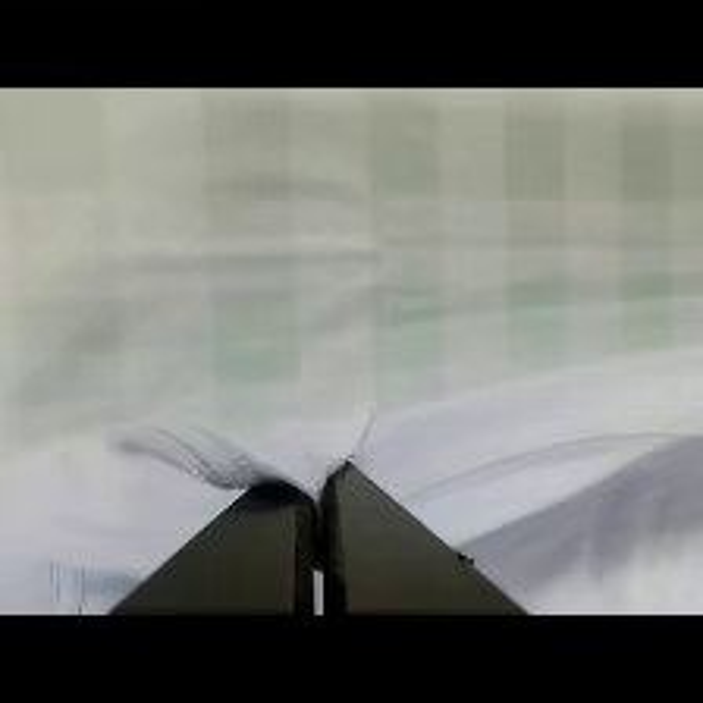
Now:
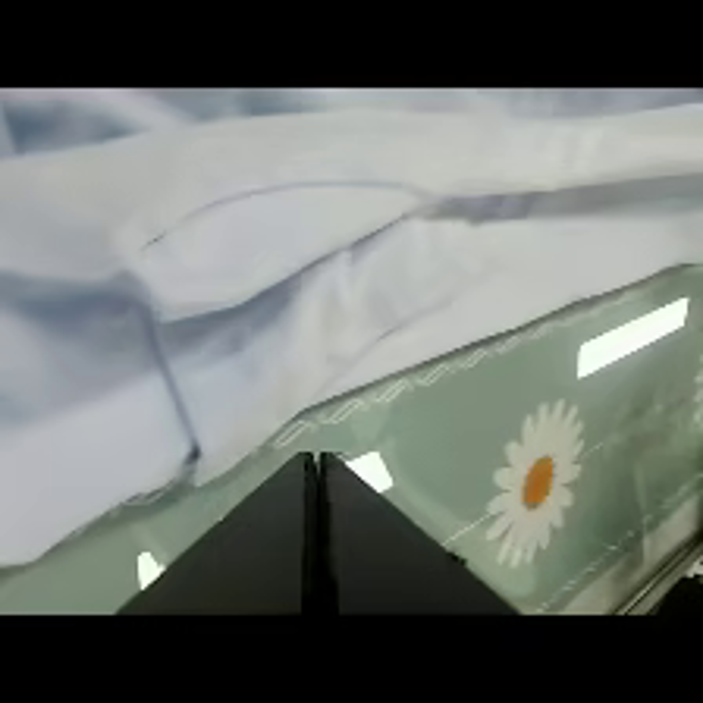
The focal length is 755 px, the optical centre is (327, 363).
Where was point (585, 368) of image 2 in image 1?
out of view
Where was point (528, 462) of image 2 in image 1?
out of view
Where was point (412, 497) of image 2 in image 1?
out of view
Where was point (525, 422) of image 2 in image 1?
out of view
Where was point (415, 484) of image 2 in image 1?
out of view
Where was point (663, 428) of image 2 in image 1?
out of view
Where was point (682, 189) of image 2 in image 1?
out of view
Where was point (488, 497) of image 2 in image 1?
out of view
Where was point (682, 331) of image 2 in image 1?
out of view
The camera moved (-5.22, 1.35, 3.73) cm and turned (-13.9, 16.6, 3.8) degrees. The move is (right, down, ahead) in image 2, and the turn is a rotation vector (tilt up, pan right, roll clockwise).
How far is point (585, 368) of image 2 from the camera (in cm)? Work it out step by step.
In image 1: out of view, so can't triangulate
Depth by eye: about 52.8 cm
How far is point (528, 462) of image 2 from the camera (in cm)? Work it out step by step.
In image 1: out of view, so can't triangulate
Depth by eye: about 50.7 cm
